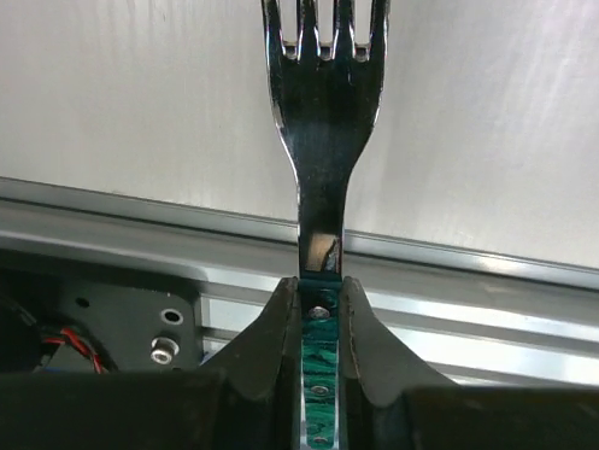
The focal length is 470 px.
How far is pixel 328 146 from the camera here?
0.107 m

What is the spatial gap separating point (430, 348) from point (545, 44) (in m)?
0.138

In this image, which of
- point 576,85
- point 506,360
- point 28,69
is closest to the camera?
point 576,85

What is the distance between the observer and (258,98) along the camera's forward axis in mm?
154

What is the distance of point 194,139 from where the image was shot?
0.549ft

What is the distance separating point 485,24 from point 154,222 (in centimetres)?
14.0

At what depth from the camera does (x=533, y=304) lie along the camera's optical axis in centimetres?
19.4

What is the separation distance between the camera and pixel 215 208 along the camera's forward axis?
18.5 cm

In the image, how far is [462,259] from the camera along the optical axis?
0.186 metres

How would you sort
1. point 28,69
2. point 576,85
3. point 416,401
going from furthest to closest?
point 28,69 → point 576,85 → point 416,401

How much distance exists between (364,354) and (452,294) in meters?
0.121

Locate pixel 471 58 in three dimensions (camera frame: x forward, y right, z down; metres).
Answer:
(0.138, 0.051, -0.049)

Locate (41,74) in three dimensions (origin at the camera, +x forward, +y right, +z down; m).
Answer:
(0.160, -0.086, -0.050)

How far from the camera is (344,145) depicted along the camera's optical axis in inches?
4.21

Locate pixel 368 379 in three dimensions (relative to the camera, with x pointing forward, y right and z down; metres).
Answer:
(0.073, 0.011, 0.024)

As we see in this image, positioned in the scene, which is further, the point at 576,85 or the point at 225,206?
the point at 225,206

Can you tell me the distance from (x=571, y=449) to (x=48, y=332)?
244mm

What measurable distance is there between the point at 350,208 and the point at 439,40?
0.066 m

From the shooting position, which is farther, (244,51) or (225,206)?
(225,206)

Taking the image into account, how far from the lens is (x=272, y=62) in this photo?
99 mm

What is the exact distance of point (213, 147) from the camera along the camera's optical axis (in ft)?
0.552

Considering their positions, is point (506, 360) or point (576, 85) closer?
point (576, 85)

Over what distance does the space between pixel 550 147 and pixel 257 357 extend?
0.401 ft
